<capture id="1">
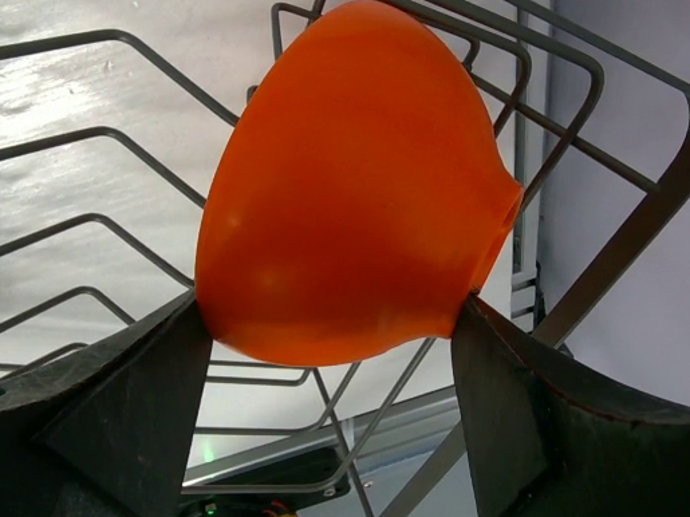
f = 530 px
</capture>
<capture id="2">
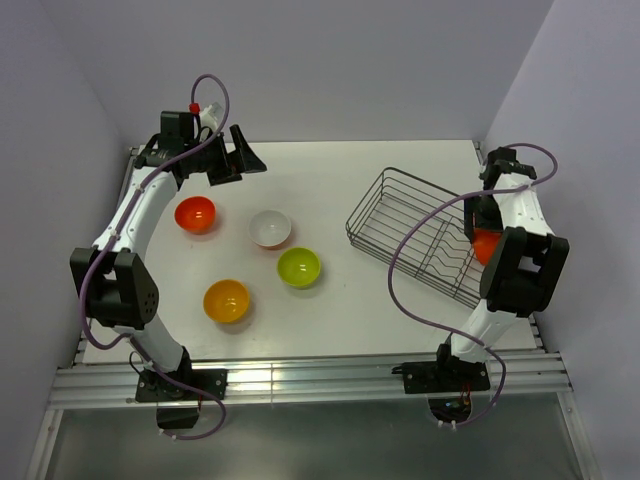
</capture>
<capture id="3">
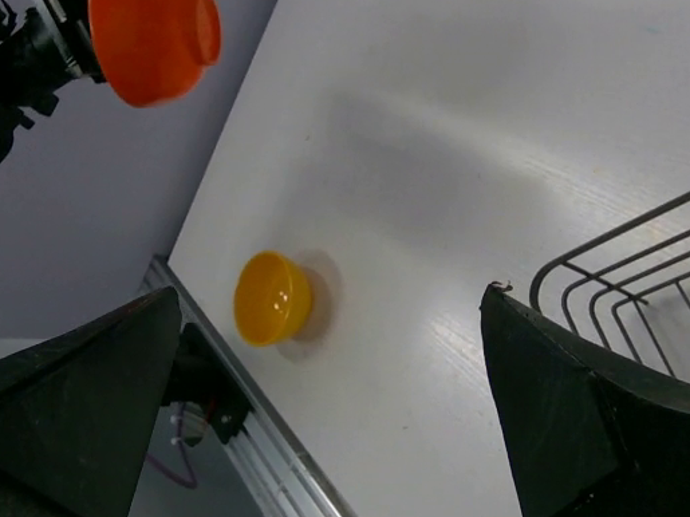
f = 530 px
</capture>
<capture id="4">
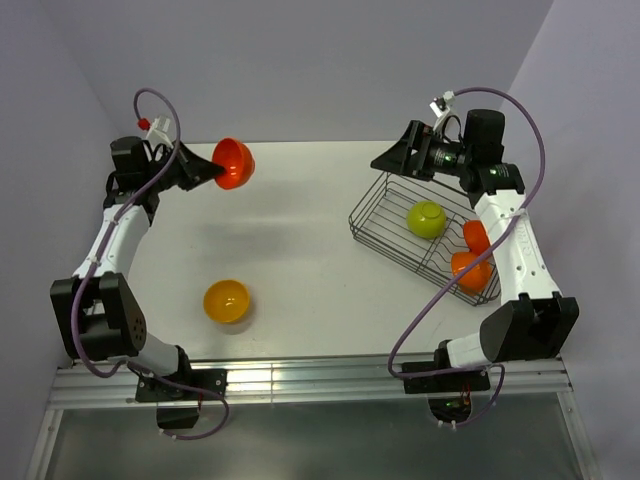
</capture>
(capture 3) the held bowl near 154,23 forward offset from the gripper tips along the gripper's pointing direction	9.4 in
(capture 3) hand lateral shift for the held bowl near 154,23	4.8 in left
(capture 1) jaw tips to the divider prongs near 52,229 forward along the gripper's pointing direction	2.4 in
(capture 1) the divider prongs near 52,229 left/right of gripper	left
